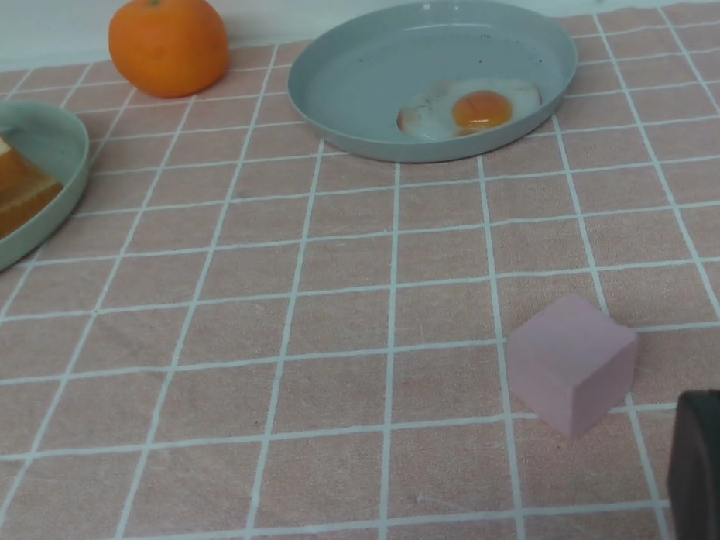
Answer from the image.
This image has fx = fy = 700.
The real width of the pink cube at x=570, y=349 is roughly 4.7 centimeters.
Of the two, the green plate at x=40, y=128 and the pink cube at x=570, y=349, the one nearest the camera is the pink cube.
